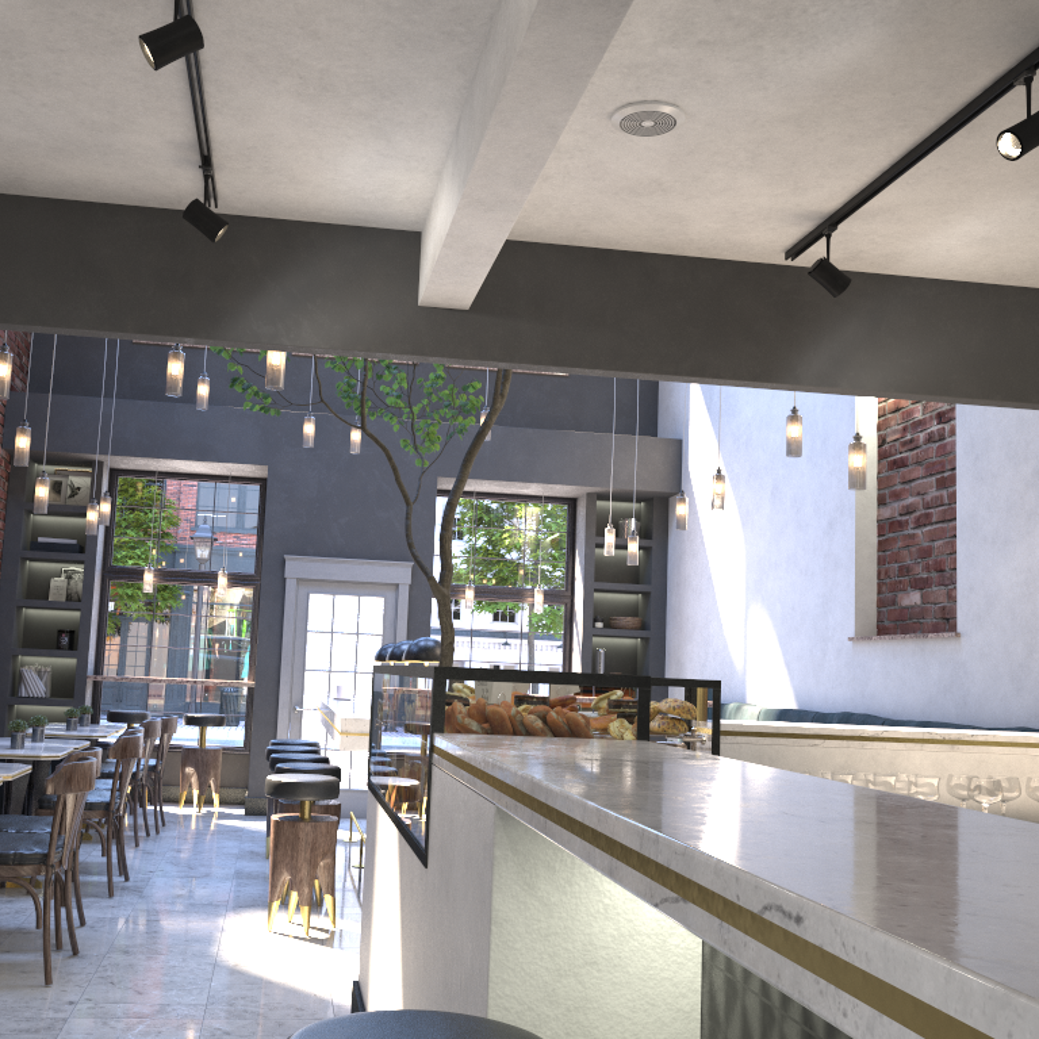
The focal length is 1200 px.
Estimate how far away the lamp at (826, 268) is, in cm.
440.3
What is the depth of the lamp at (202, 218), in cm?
412.1
